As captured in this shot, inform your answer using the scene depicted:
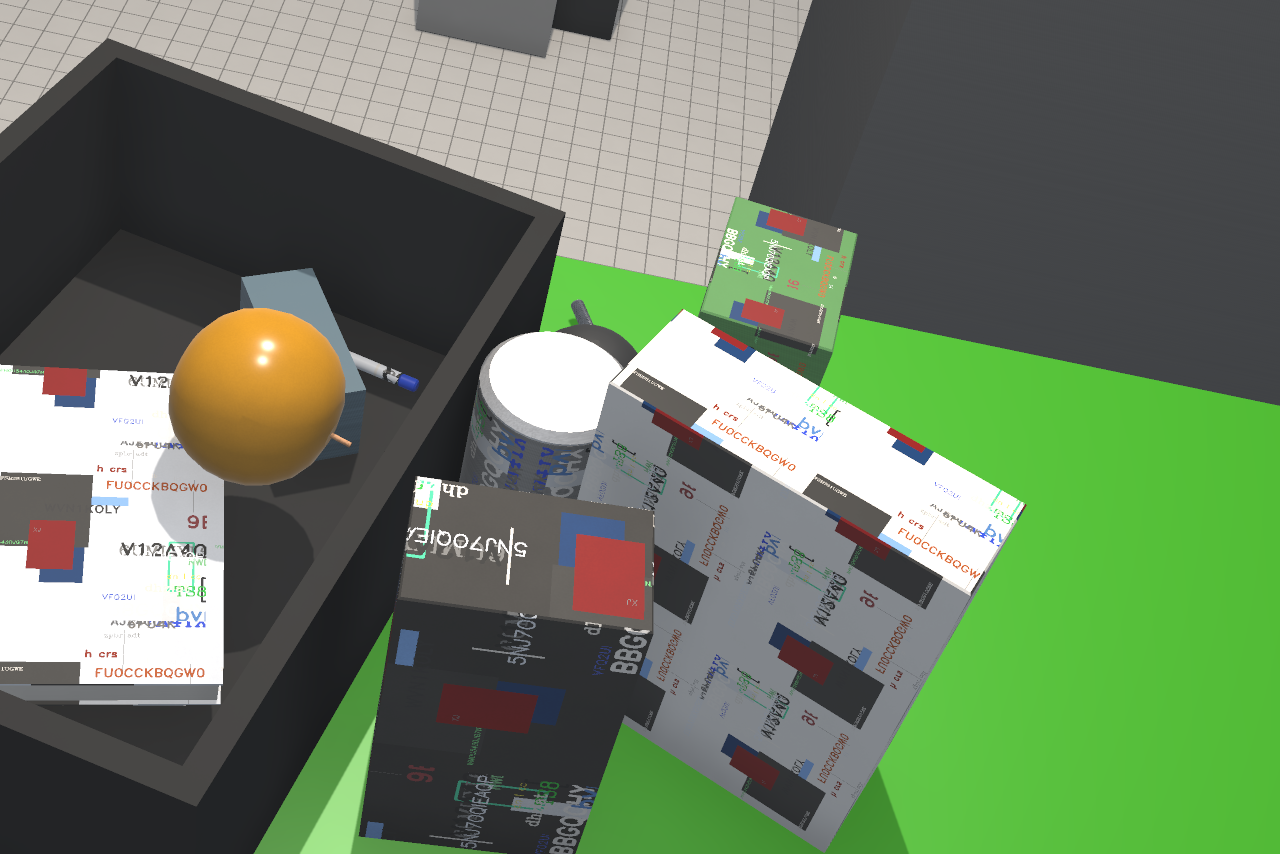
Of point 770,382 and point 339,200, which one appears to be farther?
point 339,200

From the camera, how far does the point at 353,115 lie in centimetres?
234.2

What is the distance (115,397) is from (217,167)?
159 mm

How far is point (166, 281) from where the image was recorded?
36.32 inches

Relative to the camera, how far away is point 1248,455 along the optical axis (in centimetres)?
101.5

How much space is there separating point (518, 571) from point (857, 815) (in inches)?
10.00

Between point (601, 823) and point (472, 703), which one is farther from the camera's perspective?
point (601, 823)

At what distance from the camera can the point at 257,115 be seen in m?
0.86

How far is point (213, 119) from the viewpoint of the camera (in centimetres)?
86.8

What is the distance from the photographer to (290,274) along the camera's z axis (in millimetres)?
877

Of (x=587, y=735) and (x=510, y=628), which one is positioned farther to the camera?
(x=587, y=735)

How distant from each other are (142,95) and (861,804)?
20.32 inches

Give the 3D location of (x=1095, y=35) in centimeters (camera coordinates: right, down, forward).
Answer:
(41.4, -35.6, 150.9)

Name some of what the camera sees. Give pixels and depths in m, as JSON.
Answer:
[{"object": "box", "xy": [785, 569], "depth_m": 0.668}]

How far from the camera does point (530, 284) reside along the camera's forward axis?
0.83 m

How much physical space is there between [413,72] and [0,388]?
1735mm

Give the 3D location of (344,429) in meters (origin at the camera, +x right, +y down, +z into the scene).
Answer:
(-0.151, 0.001, 0.847)

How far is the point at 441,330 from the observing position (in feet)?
3.00
